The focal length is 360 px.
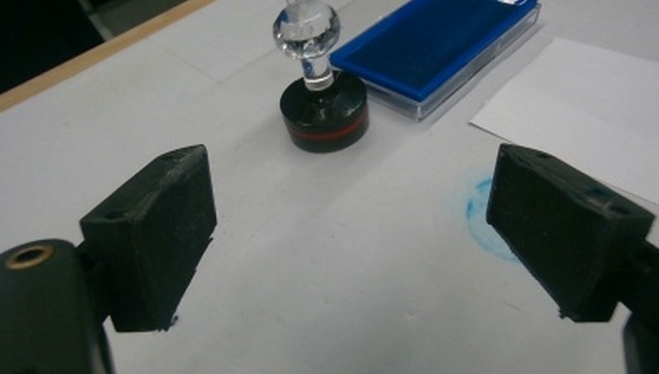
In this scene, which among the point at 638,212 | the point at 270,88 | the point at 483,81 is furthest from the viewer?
the point at 270,88

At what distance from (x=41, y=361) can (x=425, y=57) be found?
0.241 m

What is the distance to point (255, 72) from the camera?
293 millimetres

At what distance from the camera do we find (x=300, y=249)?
178 mm

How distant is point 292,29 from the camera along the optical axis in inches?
6.93

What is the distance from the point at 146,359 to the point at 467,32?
0.266m

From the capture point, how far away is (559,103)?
8.20 inches

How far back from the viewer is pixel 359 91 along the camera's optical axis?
0.213 m

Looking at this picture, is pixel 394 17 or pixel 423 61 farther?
pixel 394 17

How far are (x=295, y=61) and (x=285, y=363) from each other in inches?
8.96

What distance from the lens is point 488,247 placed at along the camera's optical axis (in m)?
0.161

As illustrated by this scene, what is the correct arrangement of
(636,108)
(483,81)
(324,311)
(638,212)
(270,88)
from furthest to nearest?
(270,88)
(483,81)
(636,108)
(324,311)
(638,212)

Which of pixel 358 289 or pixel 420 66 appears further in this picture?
pixel 420 66

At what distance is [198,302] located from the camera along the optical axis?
16.9 cm

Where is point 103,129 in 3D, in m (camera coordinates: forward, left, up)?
(0.282, 0.176, 0.044)

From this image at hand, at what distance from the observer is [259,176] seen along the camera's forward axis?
0.708ft

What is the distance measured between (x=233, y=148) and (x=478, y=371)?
0.600 ft

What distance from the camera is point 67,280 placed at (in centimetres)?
6.0

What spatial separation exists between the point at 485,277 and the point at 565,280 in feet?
0.262

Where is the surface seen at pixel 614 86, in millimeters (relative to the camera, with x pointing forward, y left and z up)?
(208, -166, 59)

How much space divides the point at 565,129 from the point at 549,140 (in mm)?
12

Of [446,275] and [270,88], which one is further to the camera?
[270,88]

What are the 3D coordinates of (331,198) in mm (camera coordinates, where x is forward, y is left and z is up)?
(195, -1, -6)
